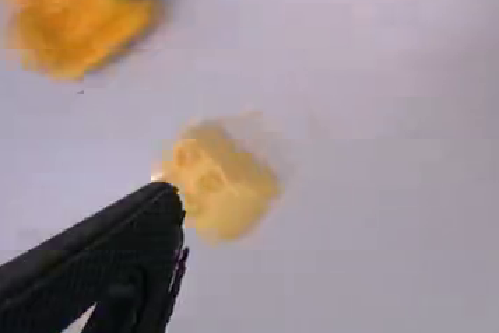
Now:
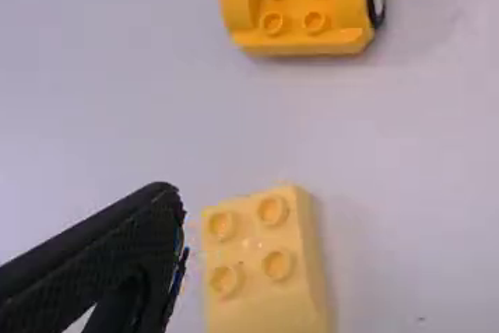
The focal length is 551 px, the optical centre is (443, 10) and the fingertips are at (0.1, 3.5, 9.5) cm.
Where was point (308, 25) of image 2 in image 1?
[104, 31]
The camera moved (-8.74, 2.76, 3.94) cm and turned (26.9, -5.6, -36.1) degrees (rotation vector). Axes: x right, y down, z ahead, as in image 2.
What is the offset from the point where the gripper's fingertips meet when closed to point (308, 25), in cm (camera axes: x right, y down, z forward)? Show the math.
Match in image 1: (104, 31)
Lens distortion: small
With the camera's turn undone = (104, 31) rotated by (-26.9, 5.6, 36.1) degrees = (133, 88)
Disparity in x = 133 − 308 = -175 px
Pixels from centre = 133 − 443 = -310 px
Depth = (focal length × move right − pixels from centre × move ahead) / disparity = (551 × (-8.74) − (-310) × 3.94) / (-175) = (-4815.74 − (-1221.4)) / (-175) = -3594.34 / (-175) = 20.5 cm
Right of the camera = (x − centre x) × depth / focal length = (308 − 443) × 20.5 / 551 = -5.0 cm
Down from the camera = (y − centre y) × depth / focal length = (25 − 10) × 20.5 / 551 = 0.6 cm
From the fingertips = (right, down, depth) − fingertips = (-5.0, 0.6, 20.5) − (0.1, 3.5, 9.5) = (-5.1, -2.9, 11.0) cm
Would the fingertips close on that exact spot? no
